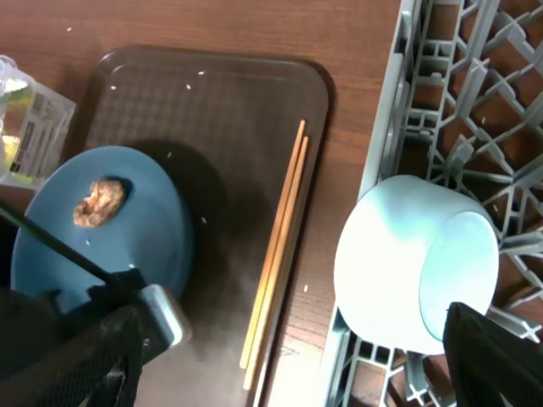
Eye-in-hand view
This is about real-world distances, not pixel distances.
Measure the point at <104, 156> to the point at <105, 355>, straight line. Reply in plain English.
That's roughly 347 mm.
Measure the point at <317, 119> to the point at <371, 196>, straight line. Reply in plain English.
That's roughly 150 mm.
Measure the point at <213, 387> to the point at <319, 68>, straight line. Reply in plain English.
That's roughly 325 mm.
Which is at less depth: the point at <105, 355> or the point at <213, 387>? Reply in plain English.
That would be the point at <105, 355>.
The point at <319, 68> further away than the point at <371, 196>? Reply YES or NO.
YES
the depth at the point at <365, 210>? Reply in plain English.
Roughly 221 mm.
